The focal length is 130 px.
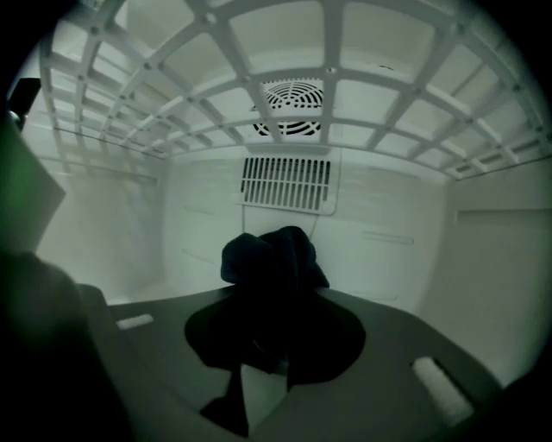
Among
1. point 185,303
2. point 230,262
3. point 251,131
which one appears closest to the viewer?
point 185,303

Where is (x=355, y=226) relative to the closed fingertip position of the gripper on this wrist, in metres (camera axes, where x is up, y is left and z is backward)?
(0.046, -0.076, -0.002)

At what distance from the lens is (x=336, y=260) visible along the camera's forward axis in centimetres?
11.3

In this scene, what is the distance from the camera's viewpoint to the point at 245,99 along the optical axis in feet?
0.41

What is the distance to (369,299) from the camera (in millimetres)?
103

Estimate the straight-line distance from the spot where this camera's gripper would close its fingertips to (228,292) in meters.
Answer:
0.04

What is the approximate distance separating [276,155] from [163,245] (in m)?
0.21

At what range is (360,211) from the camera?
107 millimetres

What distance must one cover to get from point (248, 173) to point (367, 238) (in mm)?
134

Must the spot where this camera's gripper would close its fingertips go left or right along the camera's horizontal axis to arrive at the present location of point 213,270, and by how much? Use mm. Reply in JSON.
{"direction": "left", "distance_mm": 74}

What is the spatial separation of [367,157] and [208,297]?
0.551 ft

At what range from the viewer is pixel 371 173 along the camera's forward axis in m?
0.10

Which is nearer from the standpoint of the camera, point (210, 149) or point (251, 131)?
point (251, 131)

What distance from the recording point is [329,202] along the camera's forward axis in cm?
11.4

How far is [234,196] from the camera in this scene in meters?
0.14

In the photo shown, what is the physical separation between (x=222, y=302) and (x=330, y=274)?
0.314 ft

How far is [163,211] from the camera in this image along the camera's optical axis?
0.16 metres

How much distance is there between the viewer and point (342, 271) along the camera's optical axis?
11.1cm

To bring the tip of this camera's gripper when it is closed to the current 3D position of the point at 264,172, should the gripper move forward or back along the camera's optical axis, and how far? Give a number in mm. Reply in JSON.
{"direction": "forward", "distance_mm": 23}

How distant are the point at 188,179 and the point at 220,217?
0.254 ft

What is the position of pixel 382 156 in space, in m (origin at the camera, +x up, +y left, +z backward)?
(0.060, -0.099, -0.099)

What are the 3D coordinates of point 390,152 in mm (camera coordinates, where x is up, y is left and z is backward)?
(49, -83, -74)

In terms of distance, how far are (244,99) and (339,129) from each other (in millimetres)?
121

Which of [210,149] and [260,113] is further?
[210,149]

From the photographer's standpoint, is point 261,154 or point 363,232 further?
point 261,154

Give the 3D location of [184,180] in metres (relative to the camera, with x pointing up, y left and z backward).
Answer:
(0.052, 0.133, -0.155)

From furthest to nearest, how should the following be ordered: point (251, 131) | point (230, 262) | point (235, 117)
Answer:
point (251, 131), point (230, 262), point (235, 117)
